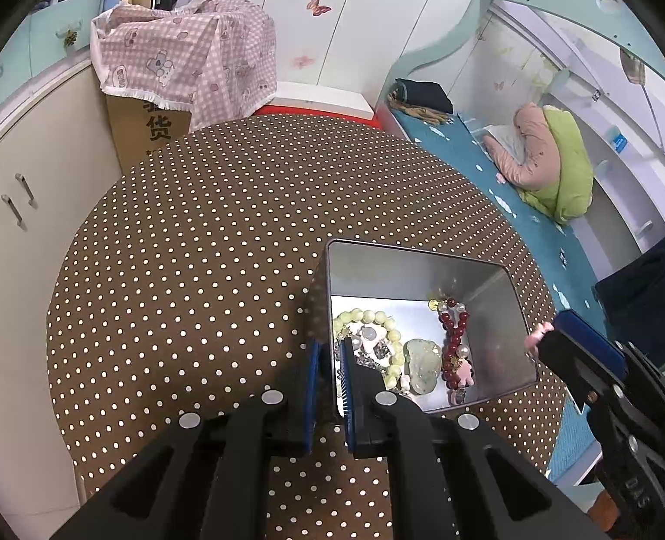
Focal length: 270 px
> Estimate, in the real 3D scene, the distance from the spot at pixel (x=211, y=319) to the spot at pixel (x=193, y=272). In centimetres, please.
approximately 4.2 cm
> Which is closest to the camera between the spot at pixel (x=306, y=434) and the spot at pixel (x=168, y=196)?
the spot at pixel (x=306, y=434)
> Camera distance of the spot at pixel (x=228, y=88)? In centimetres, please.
approximately 68.6 cm
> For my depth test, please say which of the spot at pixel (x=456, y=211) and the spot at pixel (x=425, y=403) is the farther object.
the spot at pixel (x=456, y=211)
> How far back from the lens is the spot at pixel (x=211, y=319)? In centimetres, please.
approximately 17.2 cm
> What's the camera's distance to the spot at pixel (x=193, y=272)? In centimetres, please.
approximately 18.6 cm
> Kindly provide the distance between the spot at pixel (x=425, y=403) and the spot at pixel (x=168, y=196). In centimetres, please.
approximately 28.9 cm
